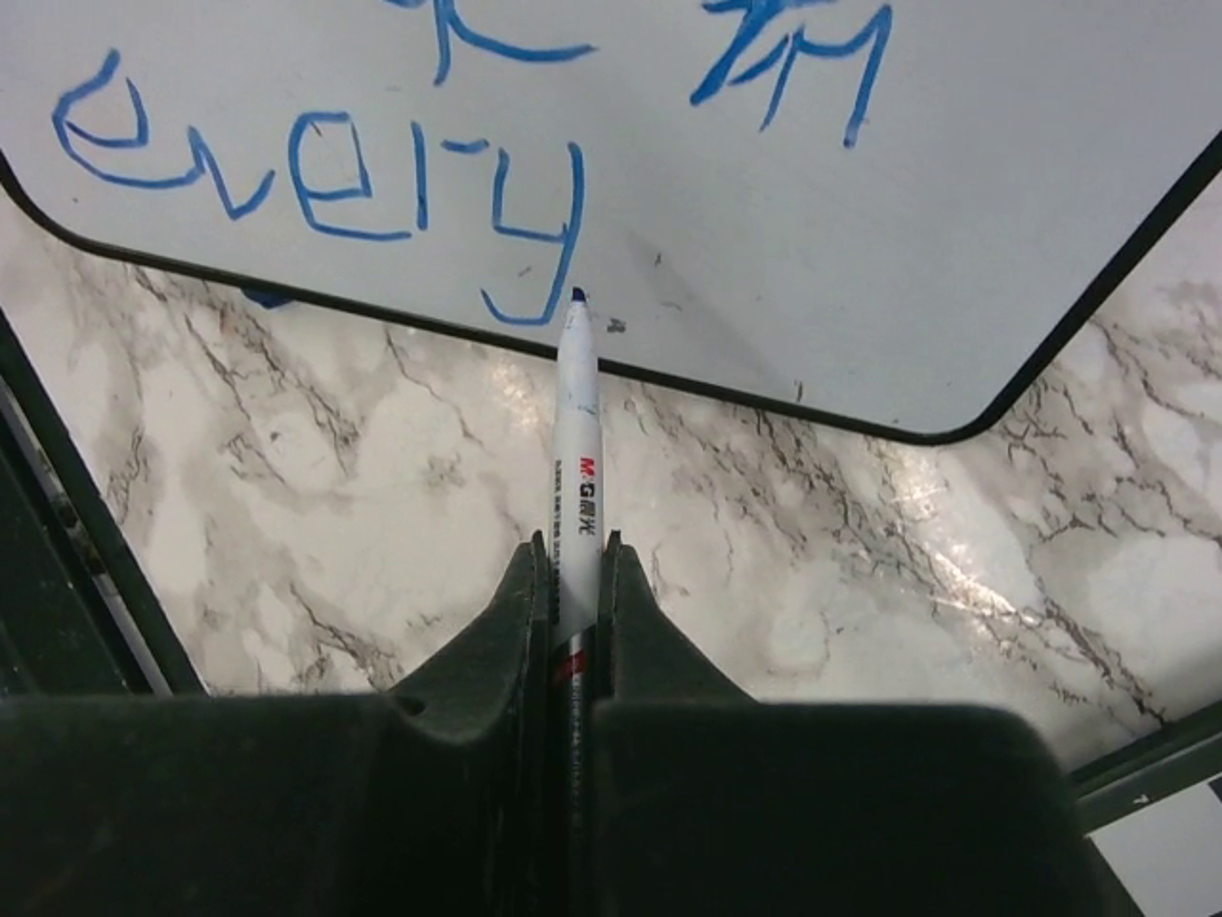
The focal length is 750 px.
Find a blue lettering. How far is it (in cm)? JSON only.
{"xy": [312, 119], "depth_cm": 17.9}
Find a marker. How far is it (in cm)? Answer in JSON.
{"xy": [579, 428], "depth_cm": 14.3}
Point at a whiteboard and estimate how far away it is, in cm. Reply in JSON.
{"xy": [837, 211], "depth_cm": 17.4}
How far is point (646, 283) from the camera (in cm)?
20.3
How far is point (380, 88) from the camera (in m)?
0.170
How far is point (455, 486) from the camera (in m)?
0.274
